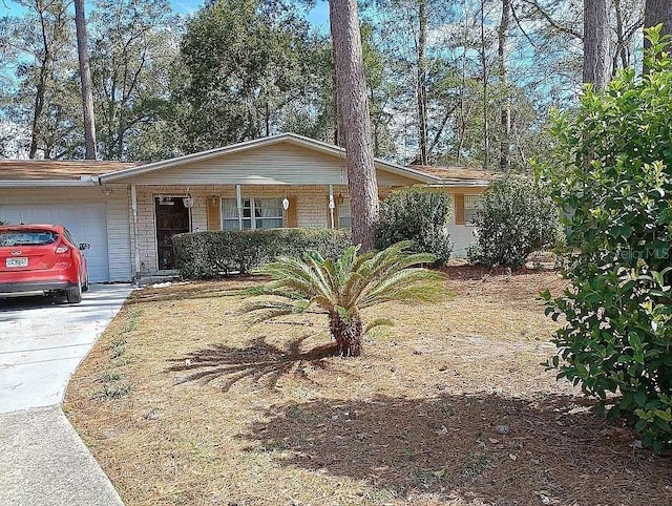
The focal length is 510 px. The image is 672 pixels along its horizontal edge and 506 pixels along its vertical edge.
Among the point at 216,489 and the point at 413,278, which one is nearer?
the point at 216,489

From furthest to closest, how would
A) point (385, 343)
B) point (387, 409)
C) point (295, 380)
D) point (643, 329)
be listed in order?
point (385, 343) → point (295, 380) → point (387, 409) → point (643, 329)

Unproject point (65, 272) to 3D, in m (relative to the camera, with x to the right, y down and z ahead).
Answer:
(-4.72, 0.34, 8.95)

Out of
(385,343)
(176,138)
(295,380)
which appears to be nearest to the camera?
(295,380)

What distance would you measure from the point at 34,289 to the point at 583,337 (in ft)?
28.3

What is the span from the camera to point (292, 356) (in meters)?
5.07

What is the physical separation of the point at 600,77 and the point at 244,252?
882cm

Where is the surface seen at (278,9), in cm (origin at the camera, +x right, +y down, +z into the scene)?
(-276, -1173, 2475)

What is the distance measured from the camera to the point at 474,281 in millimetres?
10008

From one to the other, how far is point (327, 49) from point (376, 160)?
12834mm

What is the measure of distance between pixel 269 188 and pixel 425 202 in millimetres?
5659

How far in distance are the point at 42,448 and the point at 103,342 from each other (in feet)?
10.4

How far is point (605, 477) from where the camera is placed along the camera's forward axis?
2.65m

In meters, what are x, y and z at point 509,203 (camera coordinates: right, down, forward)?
(3.75, -1.08, 11.06)

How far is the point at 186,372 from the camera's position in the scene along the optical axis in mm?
4762

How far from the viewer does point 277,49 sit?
23125mm

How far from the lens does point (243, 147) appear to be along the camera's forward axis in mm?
13508

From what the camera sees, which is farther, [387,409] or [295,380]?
[295,380]

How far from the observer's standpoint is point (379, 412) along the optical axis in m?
3.65

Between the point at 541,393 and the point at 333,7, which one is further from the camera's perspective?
the point at 333,7

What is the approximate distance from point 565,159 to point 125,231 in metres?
13.0

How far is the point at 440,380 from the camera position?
4281 mm

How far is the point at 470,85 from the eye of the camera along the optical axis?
94.3 ft
